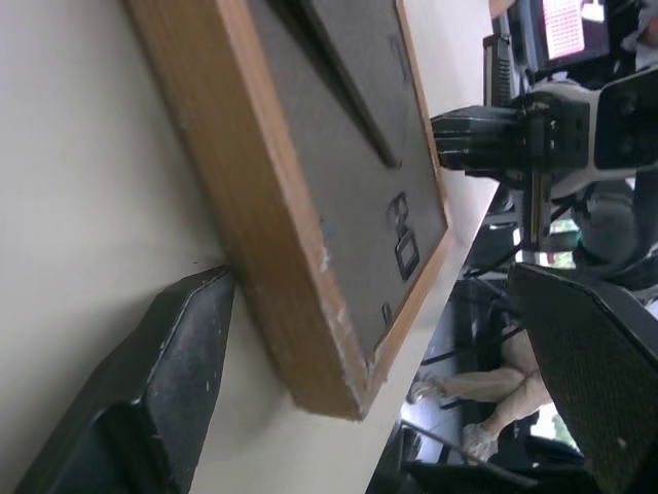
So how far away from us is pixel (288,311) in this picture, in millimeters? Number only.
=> 91
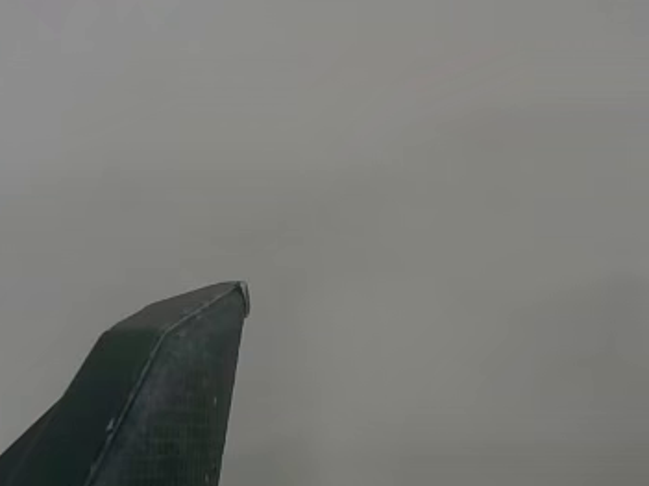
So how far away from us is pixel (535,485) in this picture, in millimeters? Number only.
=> 99
